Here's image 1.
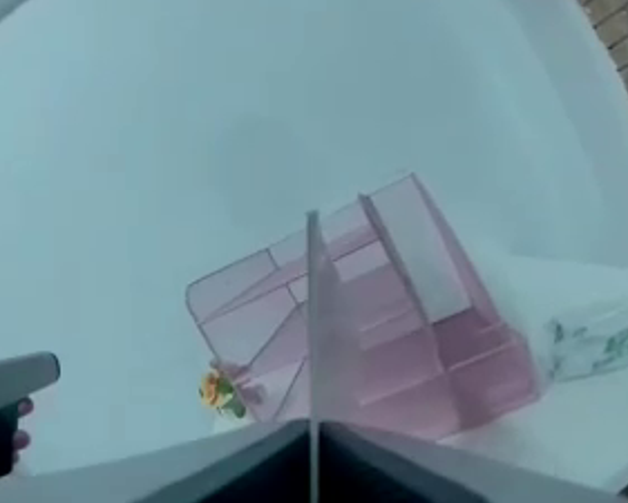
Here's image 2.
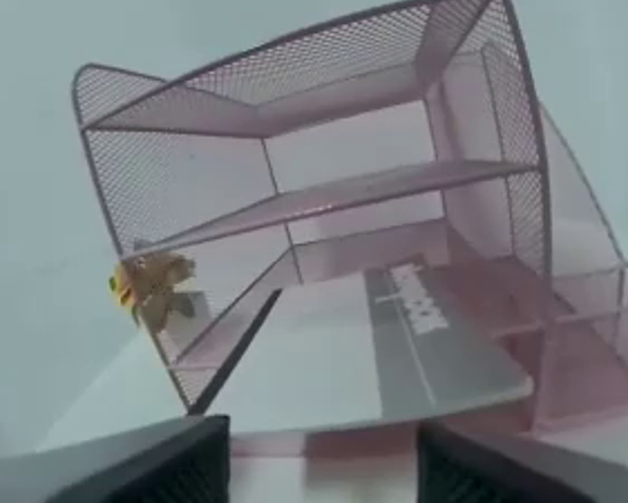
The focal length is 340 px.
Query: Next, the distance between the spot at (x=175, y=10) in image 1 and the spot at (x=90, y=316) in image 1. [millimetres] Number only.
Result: 819
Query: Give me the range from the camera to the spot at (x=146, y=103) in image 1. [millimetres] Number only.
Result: 749
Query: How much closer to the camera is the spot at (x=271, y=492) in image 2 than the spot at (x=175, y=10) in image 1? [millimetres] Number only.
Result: 550
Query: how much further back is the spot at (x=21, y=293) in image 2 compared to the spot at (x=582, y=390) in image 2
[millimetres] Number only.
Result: 459
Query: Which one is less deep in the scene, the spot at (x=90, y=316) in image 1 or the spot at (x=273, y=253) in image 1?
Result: spot at (x=273, y=253) in image 1
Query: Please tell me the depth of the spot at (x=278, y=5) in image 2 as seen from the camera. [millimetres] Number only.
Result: 498
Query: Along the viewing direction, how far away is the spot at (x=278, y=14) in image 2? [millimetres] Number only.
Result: 502
